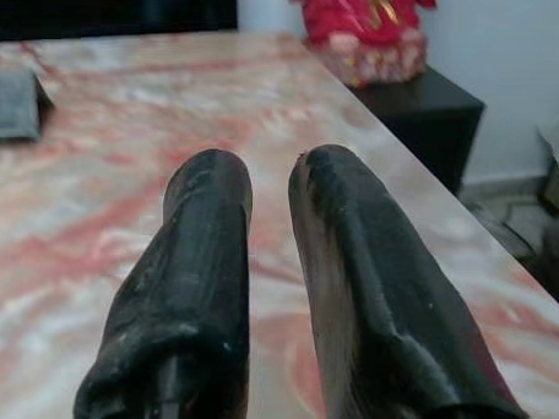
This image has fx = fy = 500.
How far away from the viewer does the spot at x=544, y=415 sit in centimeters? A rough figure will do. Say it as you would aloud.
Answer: Twenty-three centimetres
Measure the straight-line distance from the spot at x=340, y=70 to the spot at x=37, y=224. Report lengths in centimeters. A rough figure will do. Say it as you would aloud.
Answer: Eighty centimetres
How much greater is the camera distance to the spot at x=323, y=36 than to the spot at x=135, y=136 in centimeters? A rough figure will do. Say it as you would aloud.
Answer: Fifty-eight centimetres
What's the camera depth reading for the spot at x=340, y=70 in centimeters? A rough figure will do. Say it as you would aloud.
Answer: One hundred two centimetres
